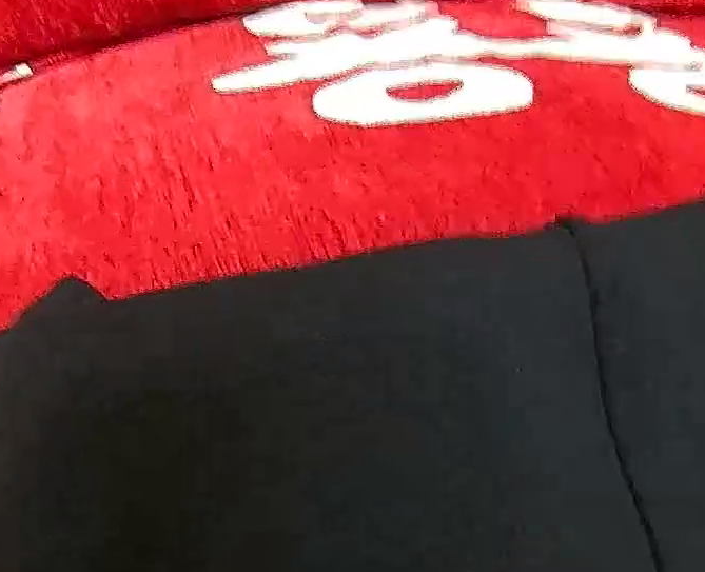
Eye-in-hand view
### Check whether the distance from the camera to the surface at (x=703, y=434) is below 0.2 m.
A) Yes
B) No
A

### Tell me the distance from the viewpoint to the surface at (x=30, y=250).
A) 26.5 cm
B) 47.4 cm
A

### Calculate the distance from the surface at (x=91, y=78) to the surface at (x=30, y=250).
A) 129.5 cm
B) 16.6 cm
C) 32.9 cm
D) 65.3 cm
B

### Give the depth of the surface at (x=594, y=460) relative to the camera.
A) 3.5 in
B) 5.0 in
B

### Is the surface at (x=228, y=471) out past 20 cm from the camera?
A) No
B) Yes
A

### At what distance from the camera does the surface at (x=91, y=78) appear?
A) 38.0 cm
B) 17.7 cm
A

